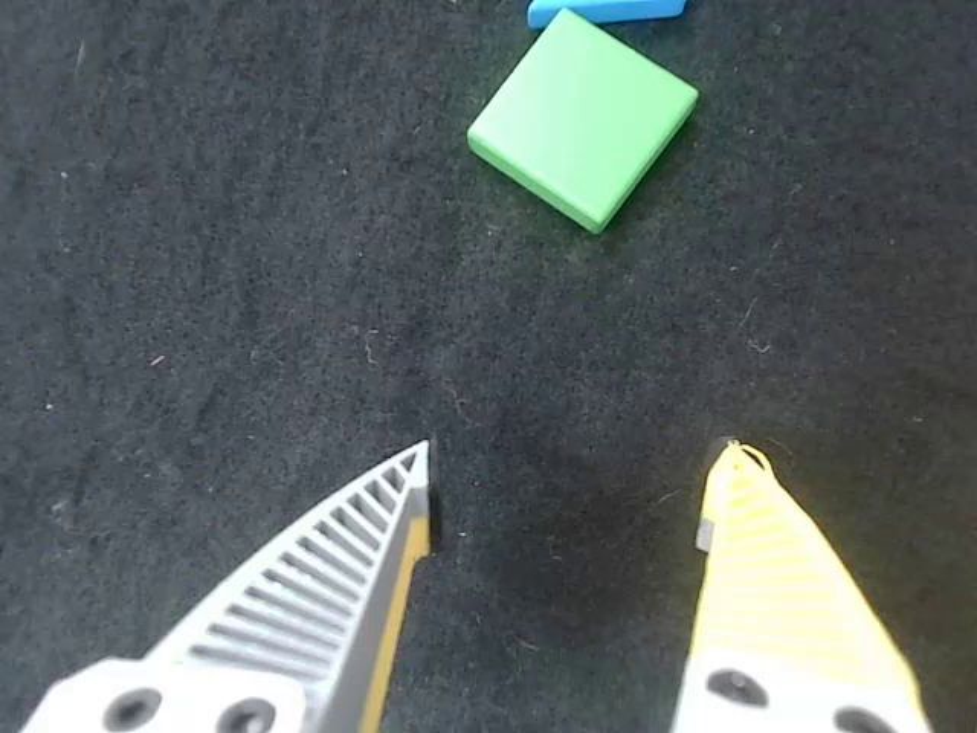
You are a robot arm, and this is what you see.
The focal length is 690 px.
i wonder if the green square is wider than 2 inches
no
